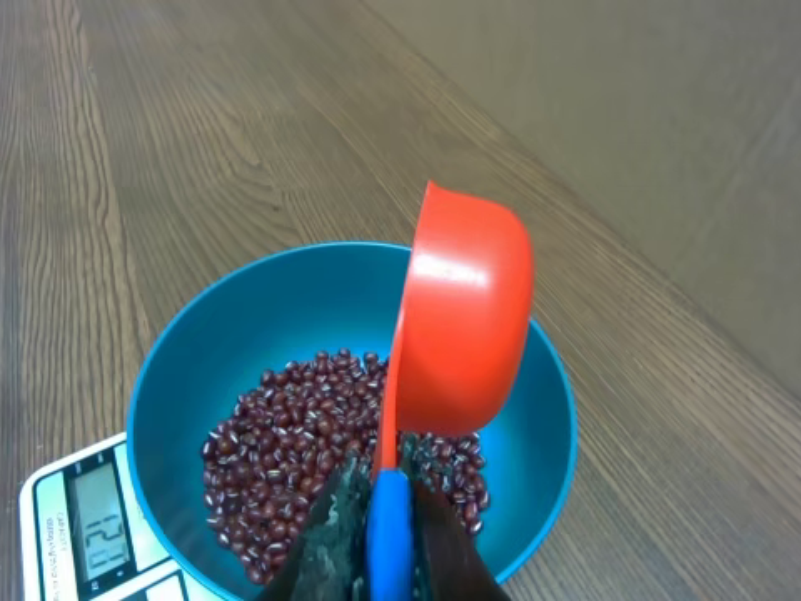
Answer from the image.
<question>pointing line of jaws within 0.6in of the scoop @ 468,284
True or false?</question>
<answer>False</answer>
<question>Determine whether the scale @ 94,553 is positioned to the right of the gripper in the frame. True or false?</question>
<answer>False</answer>
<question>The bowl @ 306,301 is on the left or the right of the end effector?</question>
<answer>Left</answer>
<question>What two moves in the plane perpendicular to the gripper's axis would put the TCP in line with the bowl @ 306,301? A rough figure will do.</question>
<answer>5cm left, 5cm down</answer>
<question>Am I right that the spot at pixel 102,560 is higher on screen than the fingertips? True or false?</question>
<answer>False</answer>
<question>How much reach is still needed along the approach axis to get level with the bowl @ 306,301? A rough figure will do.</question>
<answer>18cm</answer>
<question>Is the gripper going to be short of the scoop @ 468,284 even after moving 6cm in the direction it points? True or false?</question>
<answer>False</answer>
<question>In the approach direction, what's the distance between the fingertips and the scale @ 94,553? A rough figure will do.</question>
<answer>10cm</answer>
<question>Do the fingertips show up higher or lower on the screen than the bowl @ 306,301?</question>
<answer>Lower</answer>
